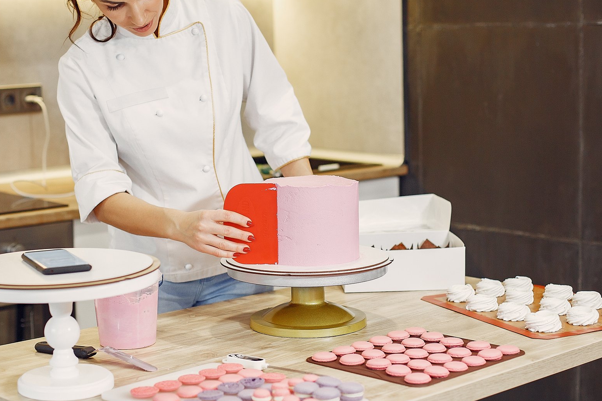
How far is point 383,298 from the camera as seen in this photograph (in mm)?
1760

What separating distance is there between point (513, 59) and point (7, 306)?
1556 mm

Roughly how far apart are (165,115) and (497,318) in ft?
2.38

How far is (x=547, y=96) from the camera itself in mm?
2686

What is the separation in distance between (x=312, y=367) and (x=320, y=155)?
2026mm

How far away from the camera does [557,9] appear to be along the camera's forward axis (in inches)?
104

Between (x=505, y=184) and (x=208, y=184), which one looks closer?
(x=208, y=184)

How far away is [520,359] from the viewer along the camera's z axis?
1.40 metres

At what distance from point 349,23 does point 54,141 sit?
1.05 metres

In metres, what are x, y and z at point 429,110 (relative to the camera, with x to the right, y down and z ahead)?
(0.40, -0.28, 3.02)

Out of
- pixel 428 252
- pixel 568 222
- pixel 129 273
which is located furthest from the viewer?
pixel 568 222

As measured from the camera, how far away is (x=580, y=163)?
2632mm

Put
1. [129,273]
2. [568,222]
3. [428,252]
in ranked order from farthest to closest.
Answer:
[568,222] > [428,252] > [129,273]

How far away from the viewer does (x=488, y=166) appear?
9.39 feet

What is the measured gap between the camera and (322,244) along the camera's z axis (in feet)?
4.85

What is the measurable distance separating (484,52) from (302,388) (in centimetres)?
182

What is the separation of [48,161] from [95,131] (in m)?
1.31

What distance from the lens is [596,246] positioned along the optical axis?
2.63 meters

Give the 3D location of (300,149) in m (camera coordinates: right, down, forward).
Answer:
(0.00, -0.10, 1.93)

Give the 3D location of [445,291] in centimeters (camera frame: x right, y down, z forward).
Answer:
(27, 17, 180)

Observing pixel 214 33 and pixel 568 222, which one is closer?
pixel 214 33

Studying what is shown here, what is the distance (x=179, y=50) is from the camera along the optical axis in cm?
186

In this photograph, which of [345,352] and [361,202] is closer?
[345,352]
